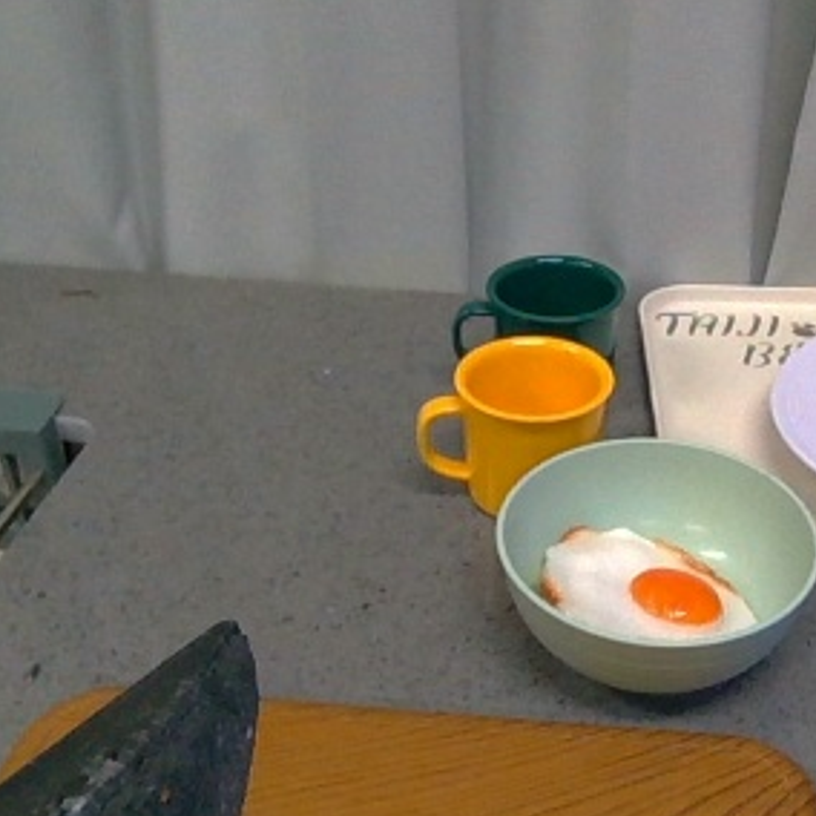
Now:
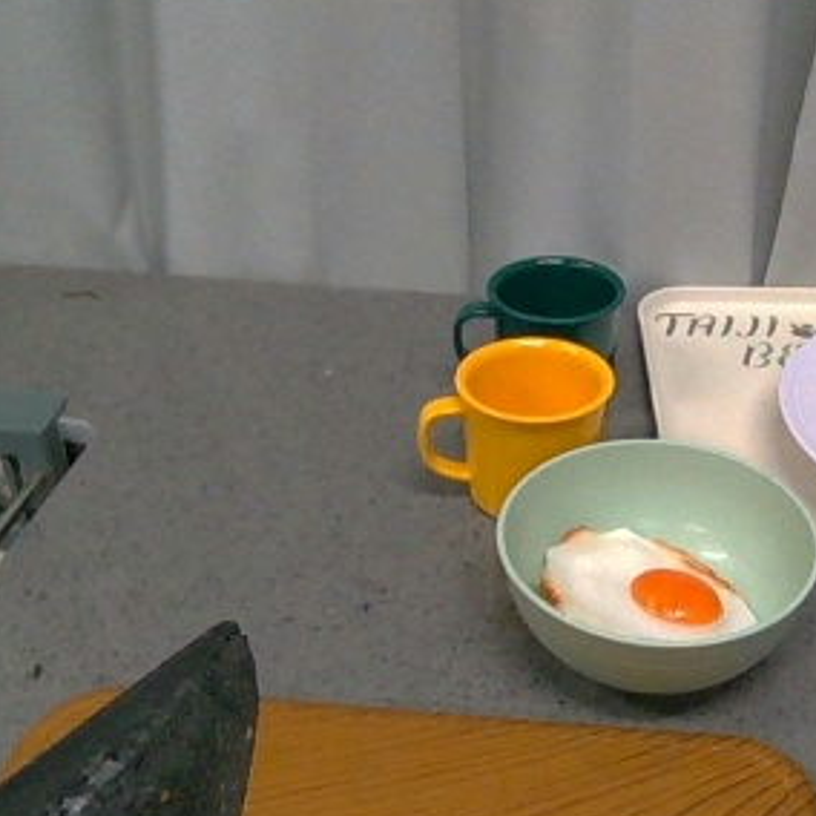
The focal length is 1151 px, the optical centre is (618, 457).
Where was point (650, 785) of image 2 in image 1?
[650, 785]
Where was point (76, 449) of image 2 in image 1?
[74, 448]
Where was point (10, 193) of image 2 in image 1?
[8, 192]
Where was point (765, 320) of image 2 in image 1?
[767, 319]
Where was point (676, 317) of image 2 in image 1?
[677, 316]
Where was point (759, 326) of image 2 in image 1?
[761, 325]
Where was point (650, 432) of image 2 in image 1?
[649, 431]
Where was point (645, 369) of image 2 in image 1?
[644, 368]
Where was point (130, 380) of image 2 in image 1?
[129, 379]
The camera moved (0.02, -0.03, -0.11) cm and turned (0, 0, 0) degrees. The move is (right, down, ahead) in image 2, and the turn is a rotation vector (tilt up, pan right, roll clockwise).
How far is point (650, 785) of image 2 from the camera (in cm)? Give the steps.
Match in image 1: (650, 785)
Lens distortion: small
With the camera's turn undone = (650, 785) rotated by (0, 0, 0) degrees = (650, 785)
Disparity in x = 650 − 650 = 0 px, too small to triangulate
Depth ≈ 42.1 cm
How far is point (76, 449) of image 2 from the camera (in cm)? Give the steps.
Match in image 1: (74, 448)
Lens distortion: small
With the camera's turn undone = (74, 448) rotated by (0, 0, 0) degrees = (74, 448)
Disparity in x = 74 − 76 = -2 px, too small to triangulate
Depth ≈ 63.2 cm
